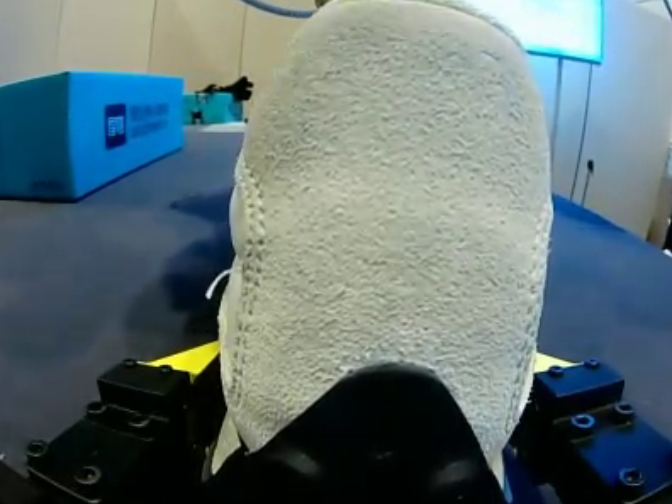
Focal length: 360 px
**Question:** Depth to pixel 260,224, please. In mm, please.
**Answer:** roughly 62 millimeters

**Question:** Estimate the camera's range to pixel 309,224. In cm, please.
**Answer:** roughly 5.9 centimeters

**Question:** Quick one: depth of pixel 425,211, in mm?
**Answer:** roughly 57 millimeters

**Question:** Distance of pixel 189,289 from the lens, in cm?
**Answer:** roughly 19.9 centimeters

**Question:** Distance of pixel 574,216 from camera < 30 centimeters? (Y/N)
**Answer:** N

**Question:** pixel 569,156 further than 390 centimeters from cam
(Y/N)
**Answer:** N

